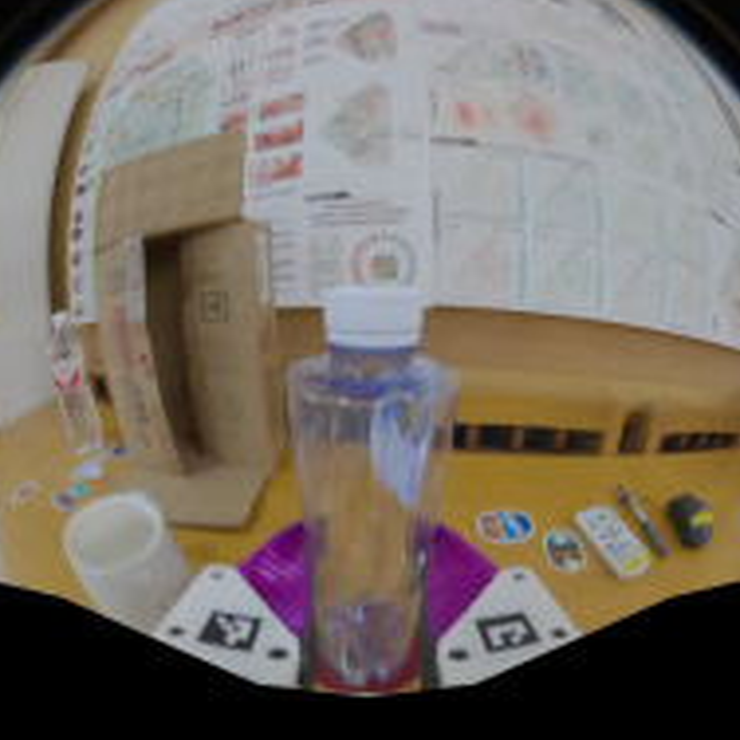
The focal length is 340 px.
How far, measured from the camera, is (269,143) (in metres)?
0.430

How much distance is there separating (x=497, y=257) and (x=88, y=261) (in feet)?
2.753

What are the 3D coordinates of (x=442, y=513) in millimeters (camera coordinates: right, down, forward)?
(77, 150, 333)

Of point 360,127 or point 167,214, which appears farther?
point 360,127

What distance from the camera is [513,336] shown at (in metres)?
0.457

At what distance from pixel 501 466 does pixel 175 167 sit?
53.6 centimetres

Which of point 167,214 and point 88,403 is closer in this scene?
point 167,214

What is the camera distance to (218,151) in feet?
0.921

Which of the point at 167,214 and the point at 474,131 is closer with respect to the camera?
the point at 167,214

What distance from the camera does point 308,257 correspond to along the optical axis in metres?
0.465

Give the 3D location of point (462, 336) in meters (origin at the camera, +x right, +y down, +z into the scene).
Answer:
(0.130, -0.048, 0.474)

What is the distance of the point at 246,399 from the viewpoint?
0.376m

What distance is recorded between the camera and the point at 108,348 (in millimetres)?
335

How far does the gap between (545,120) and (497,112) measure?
7.3cm

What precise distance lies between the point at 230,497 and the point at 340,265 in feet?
1.075

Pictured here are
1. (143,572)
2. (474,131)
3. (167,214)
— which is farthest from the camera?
(474,131)

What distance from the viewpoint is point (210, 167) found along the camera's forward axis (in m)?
0.285

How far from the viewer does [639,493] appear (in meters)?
0.315

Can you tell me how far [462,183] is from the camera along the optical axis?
400 millimetres

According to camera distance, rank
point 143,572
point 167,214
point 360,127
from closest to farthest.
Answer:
point 143,572
point 167,214
point 360,127

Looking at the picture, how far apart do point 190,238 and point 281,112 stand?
0.902 ft

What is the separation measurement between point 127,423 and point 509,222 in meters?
0.568

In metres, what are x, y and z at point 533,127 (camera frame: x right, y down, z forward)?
(0.232, -0.348, 0.353)
